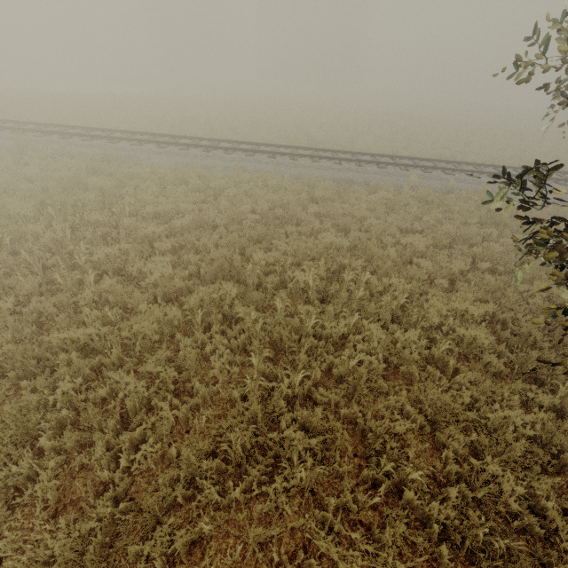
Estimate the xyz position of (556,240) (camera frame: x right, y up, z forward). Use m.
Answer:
(3.99, 0.64, 4.15)

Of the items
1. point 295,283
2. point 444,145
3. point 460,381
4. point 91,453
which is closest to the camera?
point 91,453

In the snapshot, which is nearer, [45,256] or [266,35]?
[45,256]

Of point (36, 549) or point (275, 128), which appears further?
point (275, 128)

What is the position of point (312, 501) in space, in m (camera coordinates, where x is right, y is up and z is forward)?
(0.37, -2.82, 3.67)

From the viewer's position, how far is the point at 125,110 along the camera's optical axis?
2206cm

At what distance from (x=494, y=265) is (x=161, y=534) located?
30.7 ft

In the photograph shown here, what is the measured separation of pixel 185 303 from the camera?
6.07 metres

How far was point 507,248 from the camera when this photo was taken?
8836mm

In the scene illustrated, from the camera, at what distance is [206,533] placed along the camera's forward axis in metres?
3.35

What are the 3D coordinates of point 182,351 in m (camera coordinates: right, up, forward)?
(-1.85, -1.24, 5.18)

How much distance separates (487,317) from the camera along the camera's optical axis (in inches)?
230

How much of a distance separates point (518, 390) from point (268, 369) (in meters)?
4.34

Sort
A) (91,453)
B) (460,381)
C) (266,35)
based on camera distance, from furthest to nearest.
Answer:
(266,35) > (460,381) > (91,453)

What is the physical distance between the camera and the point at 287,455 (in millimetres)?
3709

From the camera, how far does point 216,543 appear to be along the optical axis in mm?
3293

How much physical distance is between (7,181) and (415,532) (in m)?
14.9

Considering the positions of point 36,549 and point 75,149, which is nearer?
point 36,549

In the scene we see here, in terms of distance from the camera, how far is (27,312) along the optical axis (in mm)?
5523

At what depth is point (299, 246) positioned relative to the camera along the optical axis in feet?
27.4
